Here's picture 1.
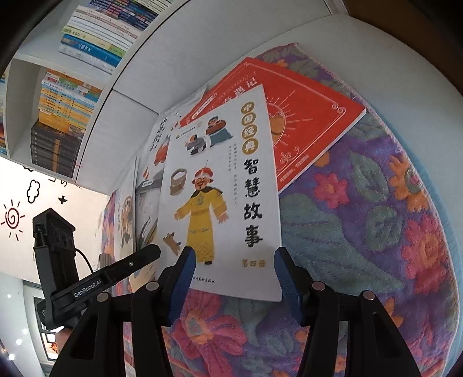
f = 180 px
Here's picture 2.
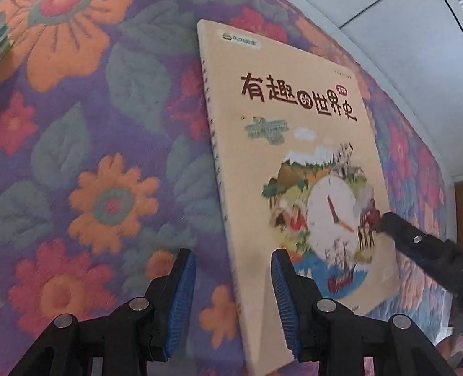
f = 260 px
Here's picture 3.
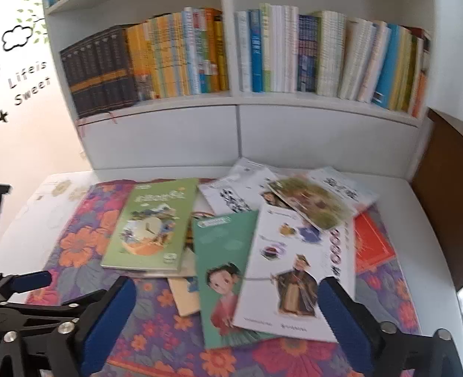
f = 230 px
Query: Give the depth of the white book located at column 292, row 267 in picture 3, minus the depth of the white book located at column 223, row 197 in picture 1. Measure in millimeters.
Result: 159
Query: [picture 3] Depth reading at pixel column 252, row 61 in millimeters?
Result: 467
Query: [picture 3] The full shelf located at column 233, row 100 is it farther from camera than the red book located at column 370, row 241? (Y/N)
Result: Y
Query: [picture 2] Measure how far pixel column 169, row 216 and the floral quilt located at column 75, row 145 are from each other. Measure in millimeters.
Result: 56
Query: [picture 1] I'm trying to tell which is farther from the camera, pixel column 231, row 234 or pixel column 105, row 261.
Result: pixel column 105, row 261
